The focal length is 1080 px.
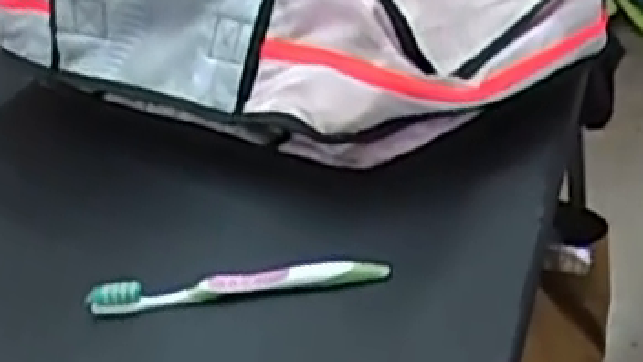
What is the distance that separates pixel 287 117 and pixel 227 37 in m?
0.112

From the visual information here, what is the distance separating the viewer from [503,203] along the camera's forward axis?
2.395ft

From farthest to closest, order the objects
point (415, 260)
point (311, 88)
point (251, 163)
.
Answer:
point (251, 163) > point (311, 88) > point (415, 260)

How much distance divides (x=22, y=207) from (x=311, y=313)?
1.014 ft

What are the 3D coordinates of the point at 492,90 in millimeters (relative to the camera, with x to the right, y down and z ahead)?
(127, -67, 794)

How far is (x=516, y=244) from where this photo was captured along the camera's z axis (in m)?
0.701

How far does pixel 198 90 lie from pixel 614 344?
1152mm

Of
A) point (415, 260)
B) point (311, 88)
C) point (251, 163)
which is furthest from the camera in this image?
point (251, 163)

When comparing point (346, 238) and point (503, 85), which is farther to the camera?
point (503, 85)

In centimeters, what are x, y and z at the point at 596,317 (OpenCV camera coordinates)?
(29.6, 14.6, 115.4)

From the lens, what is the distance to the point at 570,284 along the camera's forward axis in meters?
1.109

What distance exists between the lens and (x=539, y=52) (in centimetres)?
83.4

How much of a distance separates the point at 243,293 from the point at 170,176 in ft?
0.759

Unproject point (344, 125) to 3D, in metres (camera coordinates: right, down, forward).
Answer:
(0.016, -0.039, 0.749)

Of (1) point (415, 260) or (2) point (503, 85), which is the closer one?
(1) point (415, 260)

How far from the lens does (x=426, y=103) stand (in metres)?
0.755

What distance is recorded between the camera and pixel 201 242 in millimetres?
796

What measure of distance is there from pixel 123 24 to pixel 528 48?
339 millimetres

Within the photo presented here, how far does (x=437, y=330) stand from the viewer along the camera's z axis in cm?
69.5

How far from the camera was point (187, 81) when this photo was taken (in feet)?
2.827

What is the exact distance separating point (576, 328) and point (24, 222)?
23.09 inches

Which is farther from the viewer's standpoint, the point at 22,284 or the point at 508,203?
the point at 22,284

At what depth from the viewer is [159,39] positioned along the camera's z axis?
34.93 inches
